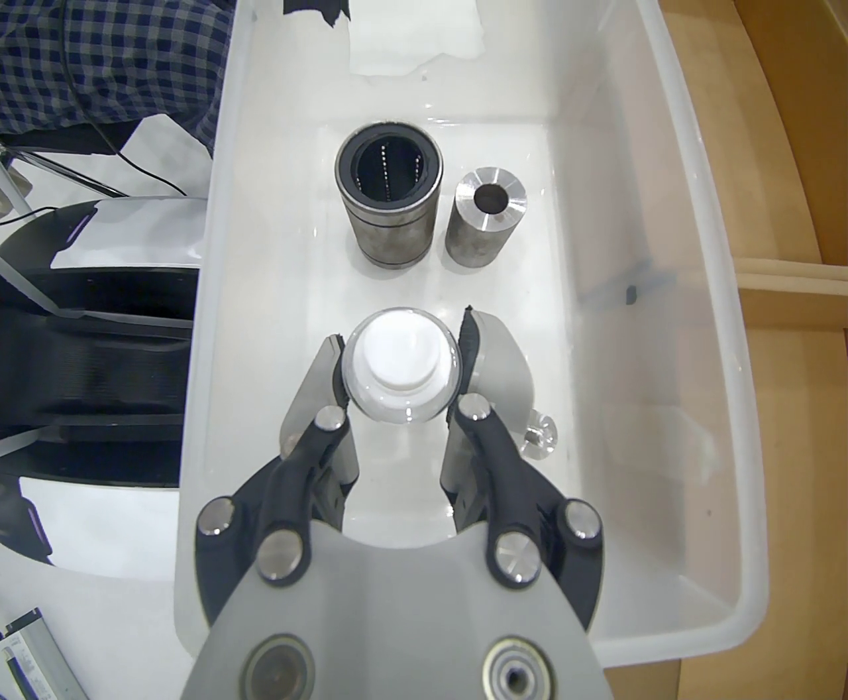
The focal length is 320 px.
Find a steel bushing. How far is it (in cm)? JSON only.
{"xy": [489, 221], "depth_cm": 16.4}
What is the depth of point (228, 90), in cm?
12.9
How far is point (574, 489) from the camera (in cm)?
18.7
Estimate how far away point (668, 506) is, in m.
0.13
